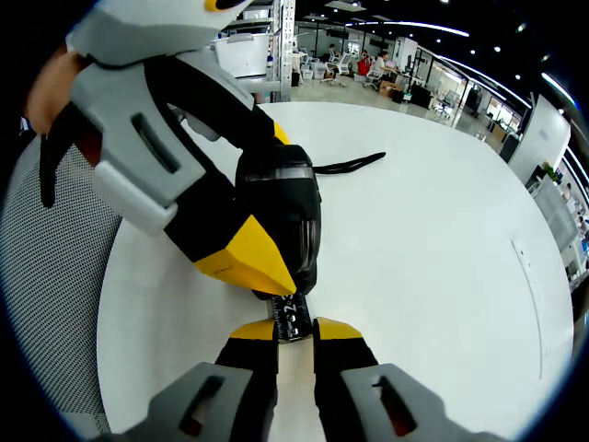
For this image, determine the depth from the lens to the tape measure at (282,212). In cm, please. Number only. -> 9.2
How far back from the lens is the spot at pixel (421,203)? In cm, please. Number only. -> 20.7
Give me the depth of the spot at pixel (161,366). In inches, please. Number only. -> 3.6
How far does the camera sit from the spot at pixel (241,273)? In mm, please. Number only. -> 71
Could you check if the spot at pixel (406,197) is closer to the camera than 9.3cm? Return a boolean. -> false
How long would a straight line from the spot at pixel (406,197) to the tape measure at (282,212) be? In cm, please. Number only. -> 18.6
